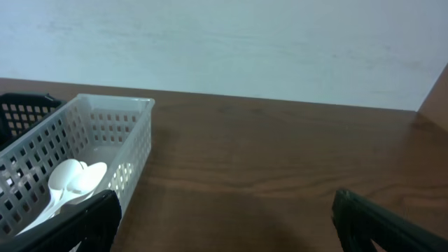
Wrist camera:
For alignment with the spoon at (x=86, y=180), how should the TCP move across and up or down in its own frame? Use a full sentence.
To center the spoon at (x=86, y=180) on the tool axis, the gripper moves 18.0 cm to the left and 12.0 cm down.
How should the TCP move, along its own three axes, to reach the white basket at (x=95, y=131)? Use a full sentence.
The hand-frame displacement from the fingertips to the white basket at (x=95, y=131) is 21.3 cm to the left, 9.6 cm down and 26.5 cm forward.
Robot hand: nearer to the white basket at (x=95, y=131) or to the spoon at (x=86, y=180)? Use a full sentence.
Of the white basket at (x=95, y=131) and the spoon at (x=86, y=180), the one closer to the gripper's fingertips is the spoon.
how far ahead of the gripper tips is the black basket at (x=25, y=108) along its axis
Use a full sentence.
In the gripper's forward direction, the gap from the tips to the black basket at (x=25, y=108) measures 25.0 cm.
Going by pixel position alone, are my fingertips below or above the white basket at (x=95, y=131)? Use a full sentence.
In the photo, the fingertips are below the white basket at (x=95, y=131).
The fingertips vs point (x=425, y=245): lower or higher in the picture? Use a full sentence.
In the picture, the fingertips appear higher than point (x=425, y=245).
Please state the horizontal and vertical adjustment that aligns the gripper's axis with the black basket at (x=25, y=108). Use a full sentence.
To center the black basket at (x=25, y=108) on the tool axis, the gripper moves 30.3 cm to the left and 4.8 cm down.
